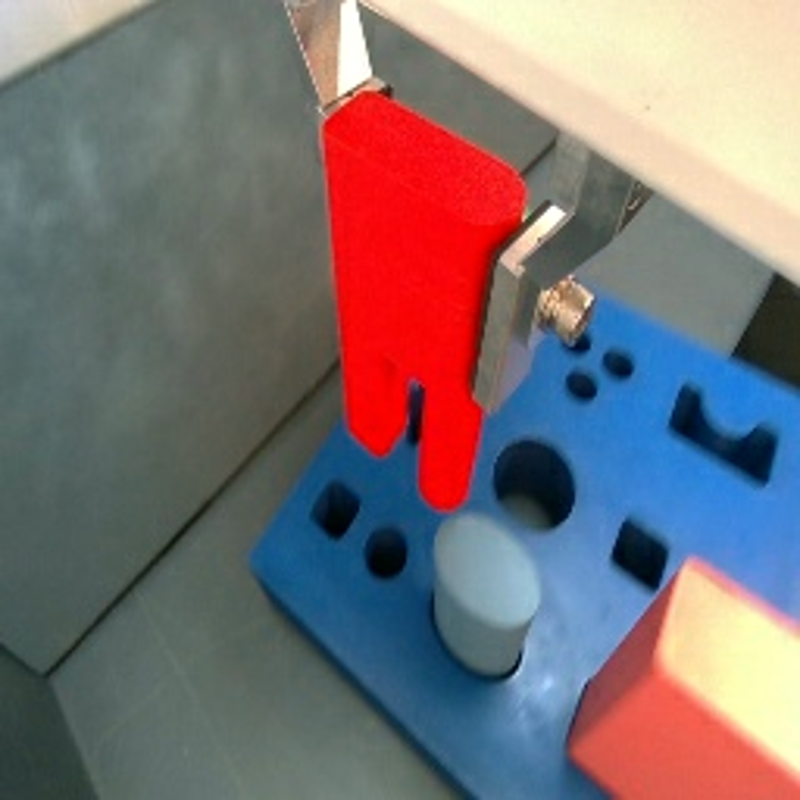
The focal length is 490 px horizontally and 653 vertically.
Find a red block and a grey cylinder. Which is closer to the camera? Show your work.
Red block: pixel (420, 214), depth ~ 11.1 cm
Grey cylinder: pixel (489, 592), depth ~ 18.3 cm
Compare the depths: 11.1 < 18.3
Closer: red block
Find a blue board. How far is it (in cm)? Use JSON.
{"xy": [642, 448], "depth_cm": 26.2}
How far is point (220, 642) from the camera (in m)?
0.281
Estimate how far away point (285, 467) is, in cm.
33.1
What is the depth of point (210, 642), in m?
0.282
